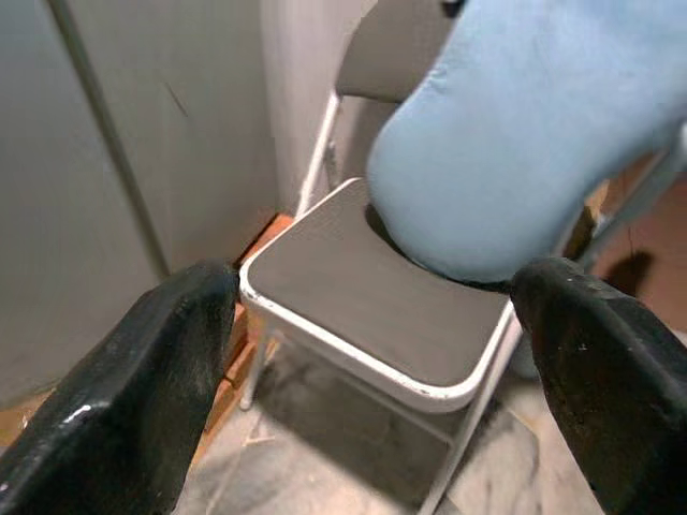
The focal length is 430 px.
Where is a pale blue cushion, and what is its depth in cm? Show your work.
Pixel: (544, 93)
Opposite edges: (452, 31), (598, 183)
Apparent span = √((598 − 452)² + (183 − 31)²) = 211 px
Actual span ≈ 28.3 cm
Distance from the camera = focal length × actual span / apparent span = 430 × 28.3 / 211 = 57.7 cm
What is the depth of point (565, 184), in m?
0.54
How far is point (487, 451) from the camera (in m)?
0.88
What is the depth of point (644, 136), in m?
0.49
